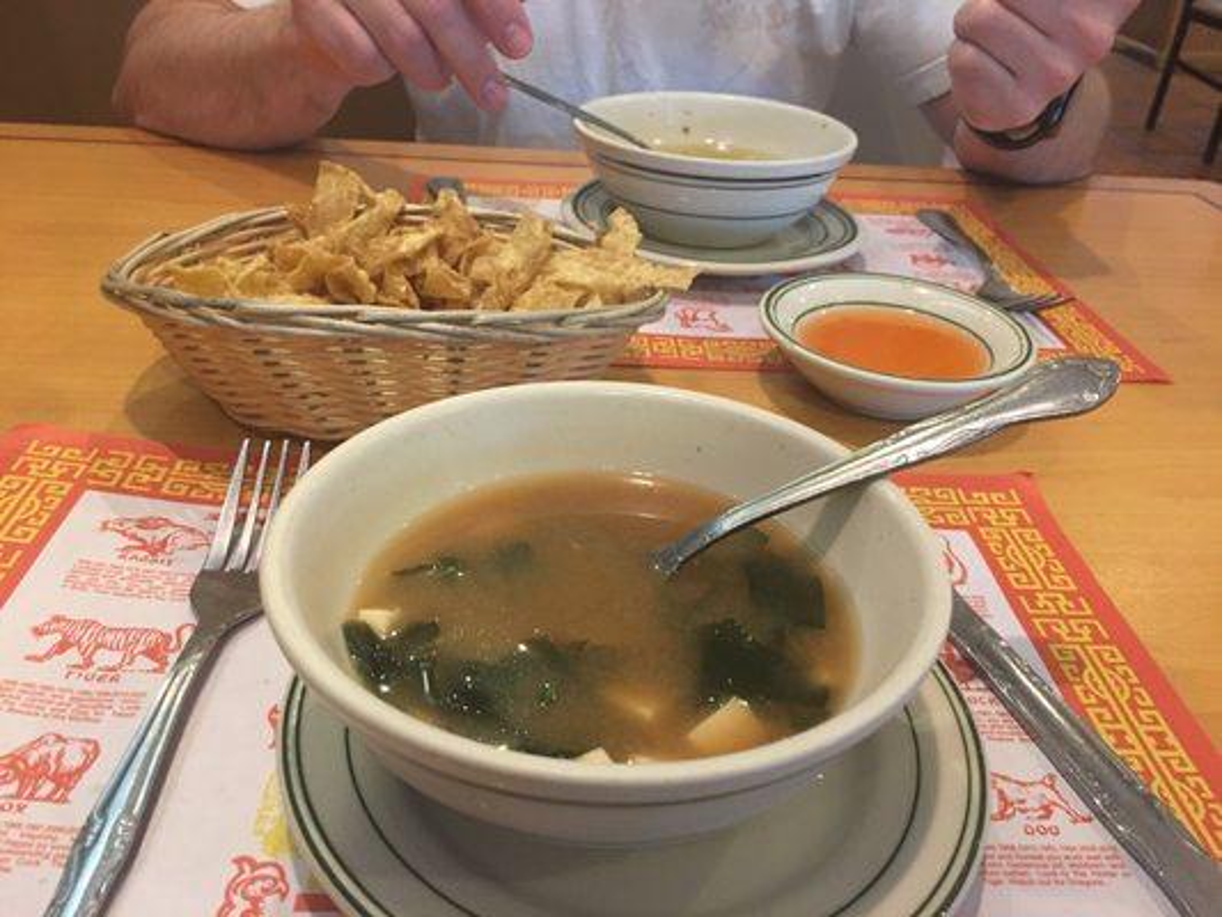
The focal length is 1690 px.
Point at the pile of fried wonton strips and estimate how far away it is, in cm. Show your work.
Position in the image: (429, 260)
Edges: (173, 269), (691, 273)
Apparent span = √((691 − 173)² + (273 − 269)²) = 518 px
Real span ≈ 17.5 cm
Depth = focal length × real span ÷ apparent span = 1690 × 17.5 ÷ 518 = 57.1 cm
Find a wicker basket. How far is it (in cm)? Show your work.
Position in the image: (349, 340)
Edges: (106, 294), (615, 354)
Apparent span = √((615 − 106)² + (354 − 294)²) = 513 px
Real span ≈ 16.1 cm
Depth = focal length × real span ÷ apparent span = 1690 × 16.1 ÷ 513 = 53.0 cm
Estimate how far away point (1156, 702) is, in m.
0.47
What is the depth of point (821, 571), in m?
0.44
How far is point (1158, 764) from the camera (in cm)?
45.1
